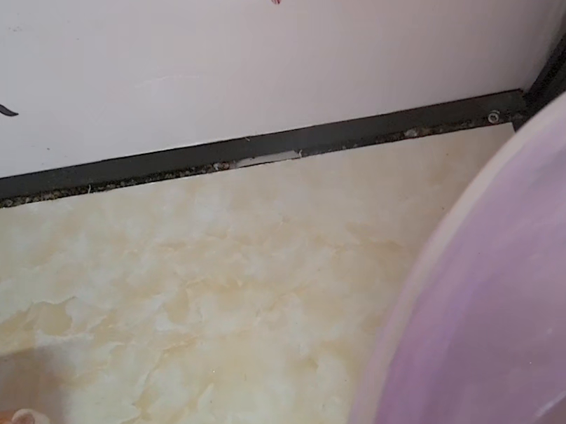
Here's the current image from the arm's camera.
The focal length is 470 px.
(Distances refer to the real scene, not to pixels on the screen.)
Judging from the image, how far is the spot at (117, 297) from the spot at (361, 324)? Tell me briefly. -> 20.1 centimetres
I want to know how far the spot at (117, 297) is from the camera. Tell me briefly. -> 40.0 centimetres or so.
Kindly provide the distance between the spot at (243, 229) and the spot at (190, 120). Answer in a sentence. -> That's roughly 11.5 centimetres.
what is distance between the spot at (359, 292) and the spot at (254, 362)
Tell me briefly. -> Estimated: 10.0 centimetres.
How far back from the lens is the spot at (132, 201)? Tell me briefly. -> Roughly 43.3 centimetres from the viewpoint.
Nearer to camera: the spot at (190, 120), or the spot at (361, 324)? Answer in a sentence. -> The spot at (361, 324) is in front.
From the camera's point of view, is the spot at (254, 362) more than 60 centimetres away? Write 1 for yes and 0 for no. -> 0
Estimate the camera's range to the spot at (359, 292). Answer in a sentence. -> It's 38.5 centimetres away.
